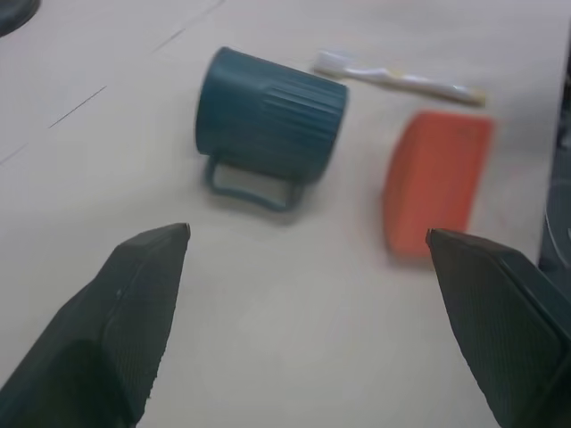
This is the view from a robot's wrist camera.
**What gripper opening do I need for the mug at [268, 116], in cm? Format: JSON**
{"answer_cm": 8.9}

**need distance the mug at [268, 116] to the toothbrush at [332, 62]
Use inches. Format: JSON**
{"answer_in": 5.7}

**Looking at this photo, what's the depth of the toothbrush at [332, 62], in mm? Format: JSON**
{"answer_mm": 329}

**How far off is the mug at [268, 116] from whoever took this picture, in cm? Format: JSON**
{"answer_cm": 22.3}

